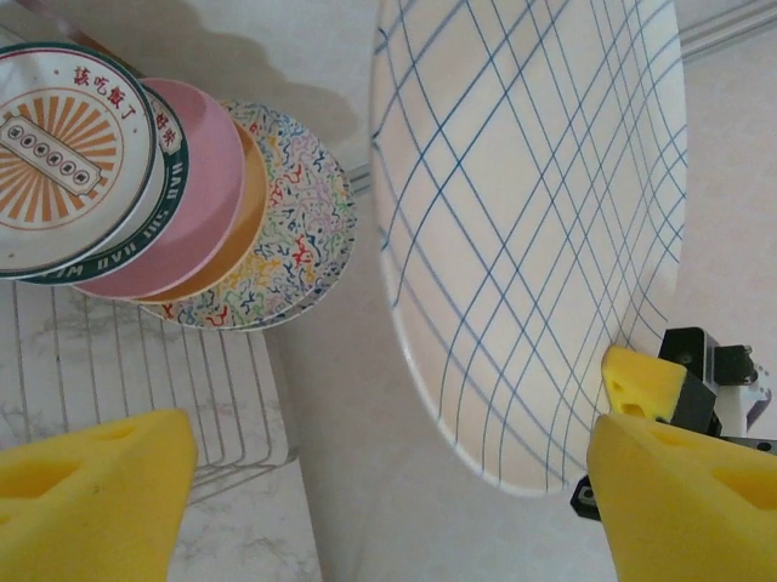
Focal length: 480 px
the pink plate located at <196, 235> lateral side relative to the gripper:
left
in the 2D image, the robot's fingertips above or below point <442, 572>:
above
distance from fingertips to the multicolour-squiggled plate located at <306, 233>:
40.9 centimeters
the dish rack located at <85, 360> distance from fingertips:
43.6 centimeters
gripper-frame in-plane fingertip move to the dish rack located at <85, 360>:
28.1 centimeters left, 19.7 centimeters down
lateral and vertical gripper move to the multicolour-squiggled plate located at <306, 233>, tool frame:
9.0 centimeters left, 11.8 centimeters down
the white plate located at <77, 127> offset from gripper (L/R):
23.3 centimeters left
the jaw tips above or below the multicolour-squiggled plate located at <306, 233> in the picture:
below
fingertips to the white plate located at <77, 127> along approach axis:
28.6 centimeters
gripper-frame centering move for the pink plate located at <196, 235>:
15.5 centimeters left, 7.3 centimeters down
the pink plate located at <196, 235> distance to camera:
36.9 centimeters
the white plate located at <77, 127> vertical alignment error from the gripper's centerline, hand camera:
0.6 centimeters up
